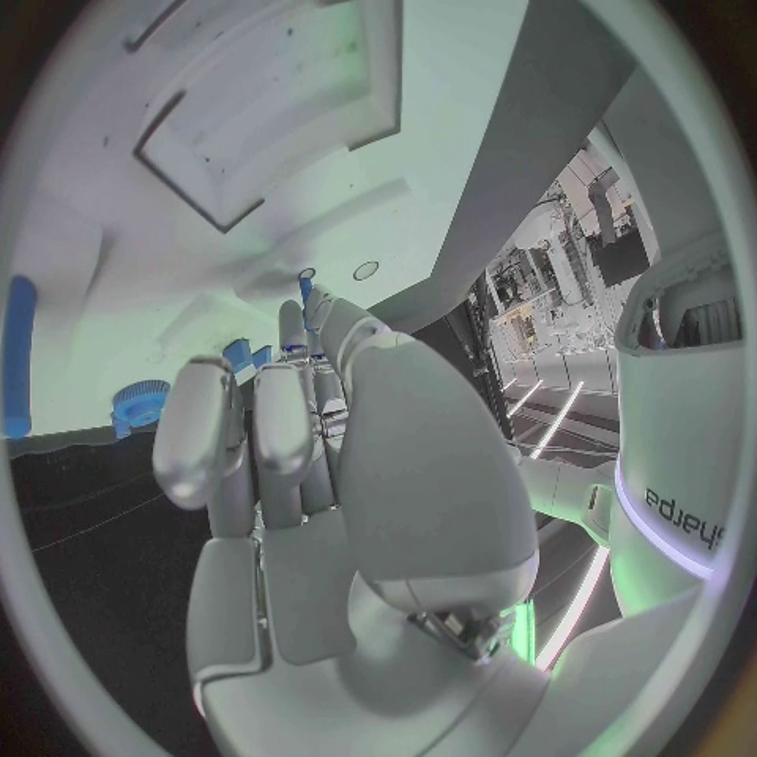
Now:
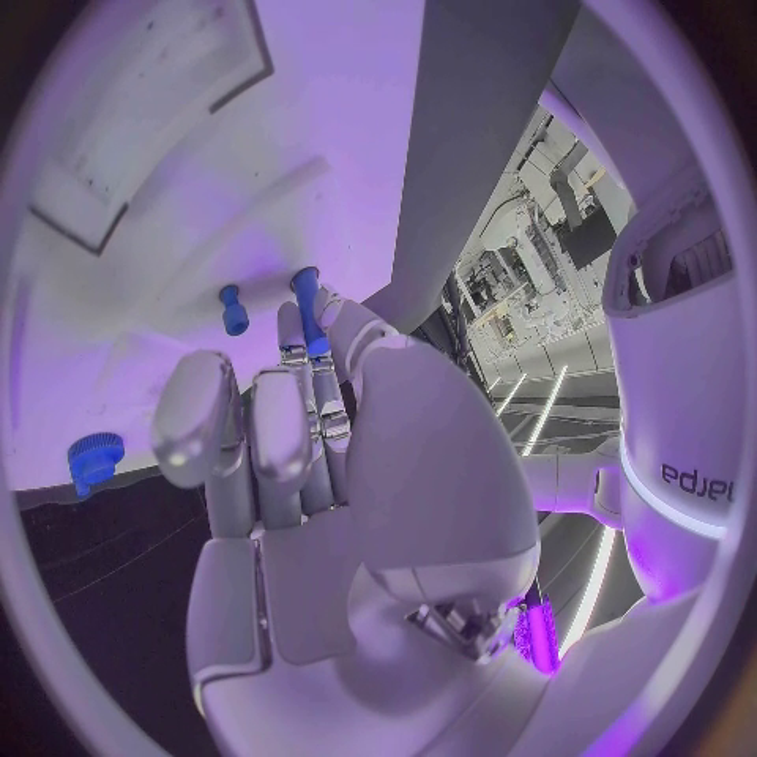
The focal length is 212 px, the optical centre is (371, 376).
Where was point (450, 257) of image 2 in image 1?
[484, 261]
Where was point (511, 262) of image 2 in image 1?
[541, 264]
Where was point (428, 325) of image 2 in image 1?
[452, 316]
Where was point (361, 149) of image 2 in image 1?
[433, 177]
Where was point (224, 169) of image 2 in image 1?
[330, 181]
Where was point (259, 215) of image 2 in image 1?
[346, 219]
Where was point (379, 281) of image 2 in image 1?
[420, 276]
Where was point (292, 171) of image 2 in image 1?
[379, 189]
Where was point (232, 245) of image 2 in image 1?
[320, 239]
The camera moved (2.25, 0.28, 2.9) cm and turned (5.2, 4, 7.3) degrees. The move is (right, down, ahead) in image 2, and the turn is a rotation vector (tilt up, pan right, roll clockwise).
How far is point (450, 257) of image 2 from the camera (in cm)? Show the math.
In image 1: (484, 261)
Lens distortion: too large to triangulate
Depth by eye ≈ 29.4 cm
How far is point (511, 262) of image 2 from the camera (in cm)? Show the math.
In image 1: (541, 264)
Lens distortion: too large to triangulate
Depth by eye ≈ 258.4 cm
